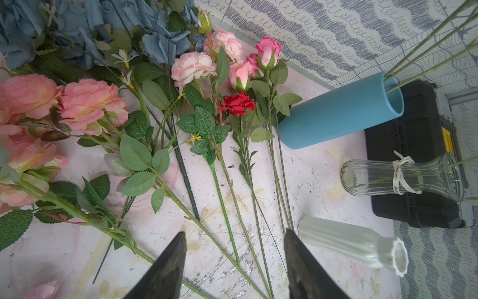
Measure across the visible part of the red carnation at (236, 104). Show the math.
Actual size ~ 6.2 cm
Opposite edges: (220, 108), (253, 101)
Size in pixels = sqrt((253 - 220)**2 + (108 - 101)**2) = 34 px
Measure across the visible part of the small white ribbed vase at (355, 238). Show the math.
Actual size ~ 5.7 cm
Opposite edges: (349, 258), (359, 226)
Size in pixels = sqrt((359 - 349)**2 + (258 - 226)**2) = 34 px
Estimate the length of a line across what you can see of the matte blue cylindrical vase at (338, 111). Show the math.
Actual size ~ 8.1 cm
Opposite edges: (331, 90), (347, 134)
Size in pixels = sqrt((347 - 331)**2 + (134 - 90)**2) = 47 px
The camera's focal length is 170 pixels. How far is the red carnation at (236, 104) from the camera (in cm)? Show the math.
Depth = focal length * actual size / size in pixels = 170 * 6.2 / 34 = 31.0 cm
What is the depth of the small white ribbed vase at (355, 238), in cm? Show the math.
Depth = focal length * actual size / size in pixels = 170 * 5.7 / 34 = 28.5 cm
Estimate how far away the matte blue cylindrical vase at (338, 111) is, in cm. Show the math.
Depth = focal length * actual size / size in pixels = 170 * 8.1 / 47 = 29.3 cm
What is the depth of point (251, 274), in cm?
32.9
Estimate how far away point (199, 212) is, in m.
0.301
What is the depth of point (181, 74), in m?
0.260
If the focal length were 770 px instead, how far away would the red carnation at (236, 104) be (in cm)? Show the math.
Depth = focal length * actual size / size in pixels = 770 * 6.2 / 34 = 140.4 cm
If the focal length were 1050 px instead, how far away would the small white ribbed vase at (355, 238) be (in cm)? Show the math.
Depth = focal length * actual size / size in pixels = 1050 * 5.7 / 34 = 176.0 cm
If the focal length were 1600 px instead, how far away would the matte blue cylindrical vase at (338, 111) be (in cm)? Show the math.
Depth = focal length * actual size / size in pixels = 1600 * 8.1 / 47 = 275.7 cm
